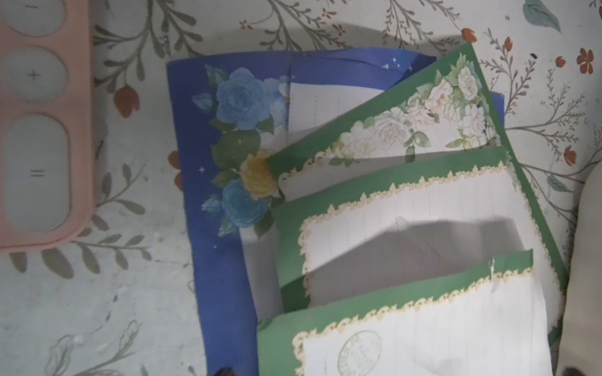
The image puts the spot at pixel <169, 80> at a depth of 16.1 cm.
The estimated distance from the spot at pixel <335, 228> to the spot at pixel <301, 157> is 3.0 cm.
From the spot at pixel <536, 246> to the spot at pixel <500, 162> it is 5.7 cm.
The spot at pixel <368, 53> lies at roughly 16.1 cm from the camera.
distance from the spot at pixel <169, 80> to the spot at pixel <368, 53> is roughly 7.8 cm
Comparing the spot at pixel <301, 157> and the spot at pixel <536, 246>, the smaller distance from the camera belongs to the spot at pixel <301, 157>.
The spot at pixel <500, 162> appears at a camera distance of 17.8 cm.
